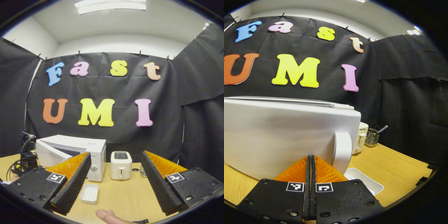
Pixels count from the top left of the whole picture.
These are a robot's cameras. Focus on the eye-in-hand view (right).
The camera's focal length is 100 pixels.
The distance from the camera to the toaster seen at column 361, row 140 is 40.3 cm.
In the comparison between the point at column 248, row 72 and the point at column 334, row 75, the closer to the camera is the point at column 248, row 72.
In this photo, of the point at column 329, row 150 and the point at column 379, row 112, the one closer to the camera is the point at column 329, row 150.
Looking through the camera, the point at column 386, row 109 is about 96.9 cm away.
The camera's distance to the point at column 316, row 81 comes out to 71.0 cm.
